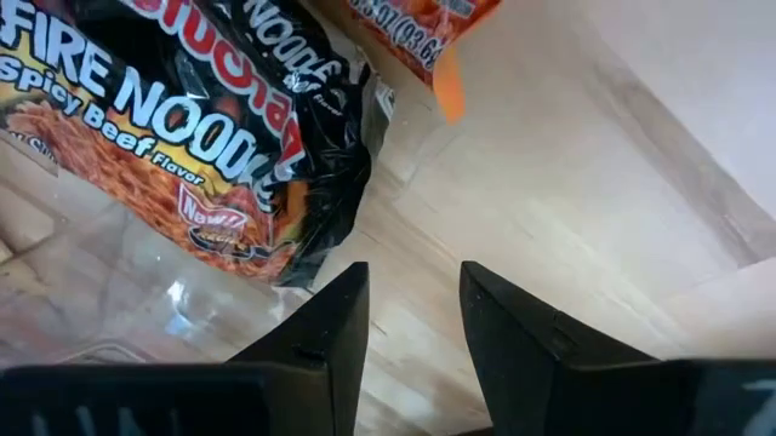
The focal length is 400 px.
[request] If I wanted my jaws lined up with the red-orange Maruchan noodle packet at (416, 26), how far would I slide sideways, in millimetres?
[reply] left by 4 mm
